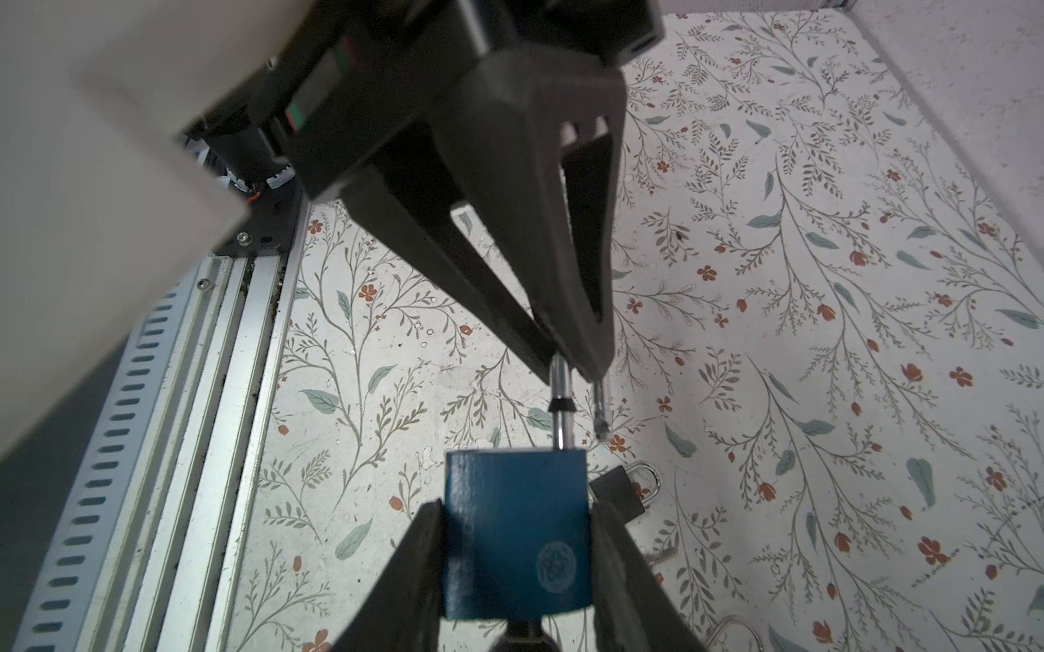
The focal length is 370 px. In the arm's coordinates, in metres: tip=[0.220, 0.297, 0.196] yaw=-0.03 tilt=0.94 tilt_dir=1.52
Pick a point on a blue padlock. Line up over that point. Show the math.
Blue padlock: at (517, 542)
Where the gripper would land: (509, 518)
Gap right in the picture ≈ 0.001 m
Gap up in the picture ≈ -0.004 m
Picture right, in the arm's axes = (cos(yaw), sin(yaw)) = (cos(-0.03), sin(-0.03)) = (1.000, -0.030)
Picture up, in the arm's axes = (-sin(yaw), cos(yaw)) = (0.030, 1.000)
Move = gap right × picture right + gap up × picture up = 0.001 × (1.000, -0.030) + (-0.004) × (0.030, 1.000) = (0.001, -0.004) m
Target = tip + move = (0.220, 0.297) + (0.001, -0.004) = (0.221, 0.293) m
Distance to move = √(0.001² + (-0.004)²) = 0.004 m
Lined up already (within 0.02 m)? 0.004 < 0.02, so yes
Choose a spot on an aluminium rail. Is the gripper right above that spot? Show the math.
Aluminium rail: at (226, 395)
Where the gripper would land: (509, 518)
Gap right in the picture ≈ -0.225 m
Gap up in the picture ≈ 0.083 m
Picture right, in the arm's axes = (cos(yaw), sin(yaw)) = (cos(-0.03), sin(-0.03)) = (1.000, -0.030)
Picture up, in the arm's axes = (-sin(yaw), cos(yaw)) = (0.030, 1.000)
Move = gap right × picture right + gap up × picture up = -0.225 × (1.000, -0.030) + 0.083 × (0.030, 1.000) = (-0.223, 0.090) m
Target = tip + move = (0.220, 0.297) + (-0.223, 0.090) = (-0.003, 0.387) m
Distance to move = √((-0.223)² + 0.090²) = 0.240 m
Lined up (within 0.02 m)? 0.240 ≥ 0.02, so no
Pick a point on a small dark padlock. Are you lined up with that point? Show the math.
Small dark padlock: at (621, 490)
Where the gripper would land: (509, 518)
Gap right in the picture ≈ 0.079 m
Gap up in the picture ≈ 0.014 m
Picture right, in the arm's axes = (cos(yaw), sin(yaw)) = (cos(-0.03), sin(-0.03)) = (1.000, -0.030)
Picture up, in the arm's axes = (-sin(yaw), cos(yaw)) = (0.030, 1.000)
Move = gap right × picture right + gap up × picture up = 0.079 × (1.000, -0.030) + 0.014 × (0.030, 1.000) = (0.079, 0.012) m
Target = tip + move = (0.220, 0.297) + (0.079, 0.012) = (0.299, 0.309) m
Distance to move = √(0.079² + 0.012²) = 0.080 m
Lined up (within 0.02 m)? 0.080 ≥ 0.02, so no
